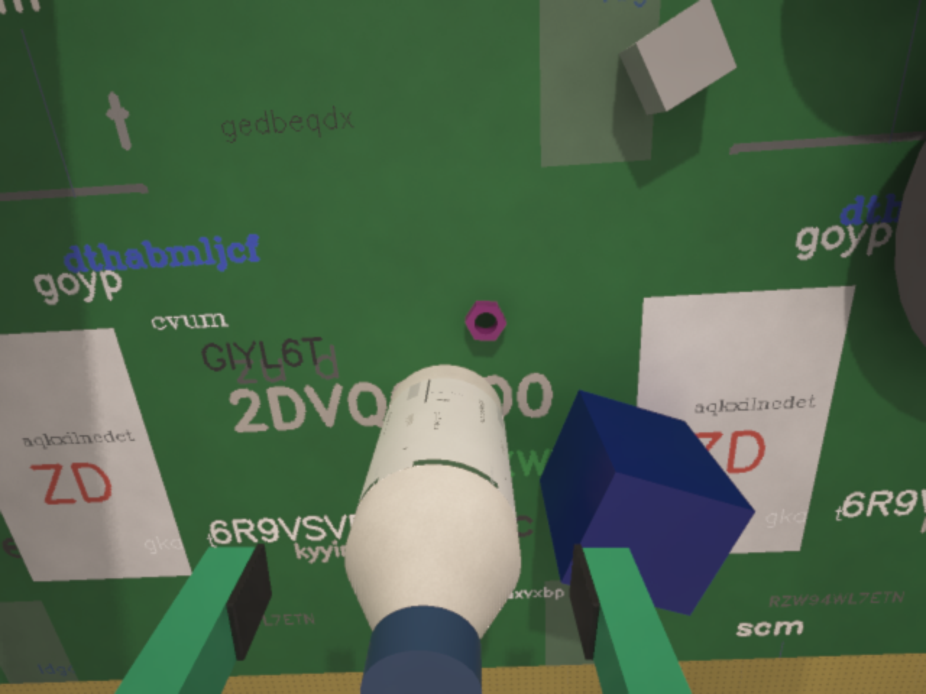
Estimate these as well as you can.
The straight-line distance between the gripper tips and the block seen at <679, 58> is 0.19 m.
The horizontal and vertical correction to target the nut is 0.02 m to the right and 0.03 m up.
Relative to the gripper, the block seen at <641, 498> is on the right.
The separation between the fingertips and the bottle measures 0.01 m.
